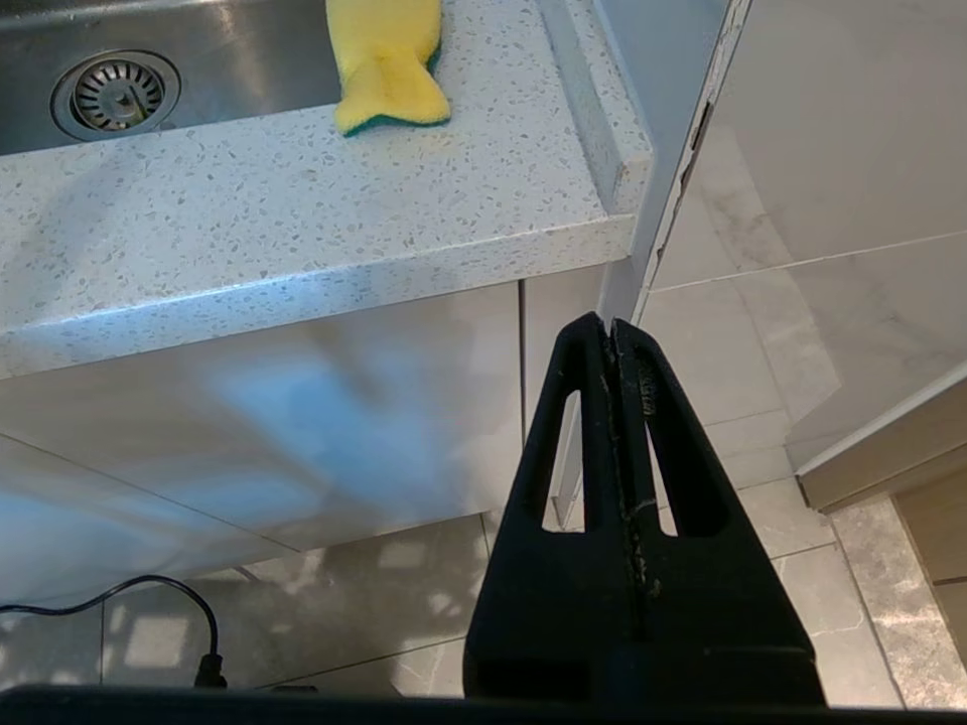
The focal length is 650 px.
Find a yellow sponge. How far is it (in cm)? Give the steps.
Location: (388, 61)
Endpoints: (336, 68), (434, 60)
Span in the image = √((434 - 336)² + (68 - 60)²) = 98 px
Physical span ≈ 4.9 cm
Depth = focal length × physical span / span in the image = 650 × 4.9 / 98 = 32.5 cm
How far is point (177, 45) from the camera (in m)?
0.665
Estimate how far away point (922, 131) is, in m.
0.277
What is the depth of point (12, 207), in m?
0.300
